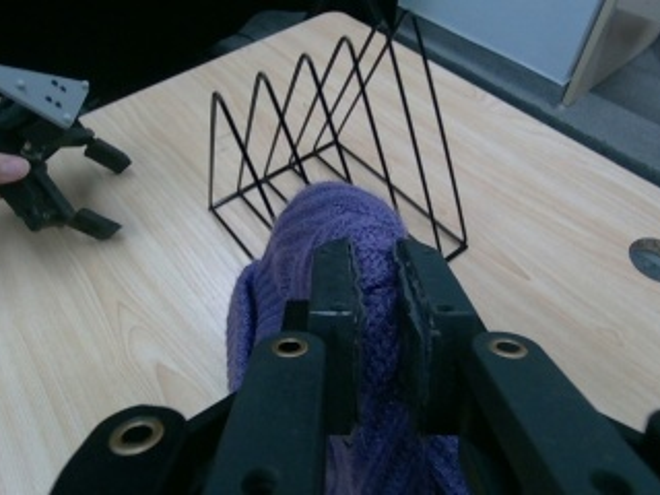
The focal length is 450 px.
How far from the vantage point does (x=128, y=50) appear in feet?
4.73

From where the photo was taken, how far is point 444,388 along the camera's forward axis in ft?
0.25

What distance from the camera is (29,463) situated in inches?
12.22

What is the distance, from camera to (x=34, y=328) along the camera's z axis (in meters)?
0.37

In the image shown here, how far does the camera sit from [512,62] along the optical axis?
151.3 cm

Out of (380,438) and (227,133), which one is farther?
(227,133)

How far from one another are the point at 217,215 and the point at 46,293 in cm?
16.2

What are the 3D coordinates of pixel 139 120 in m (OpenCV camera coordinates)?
(-0.227, -0.151, 0.535)

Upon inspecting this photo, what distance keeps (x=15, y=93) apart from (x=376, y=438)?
361 mm

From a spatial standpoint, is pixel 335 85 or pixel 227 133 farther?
pixel 335 85

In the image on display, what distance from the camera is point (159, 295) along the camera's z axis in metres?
0.39

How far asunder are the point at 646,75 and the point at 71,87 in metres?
1.85

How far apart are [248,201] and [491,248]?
234mm

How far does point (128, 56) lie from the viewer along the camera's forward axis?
145.6 cm

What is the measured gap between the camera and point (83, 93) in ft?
1.21

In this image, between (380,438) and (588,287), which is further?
(588,287)

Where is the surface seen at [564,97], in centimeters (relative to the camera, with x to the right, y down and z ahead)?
(76.4, -48.8, 144.5)
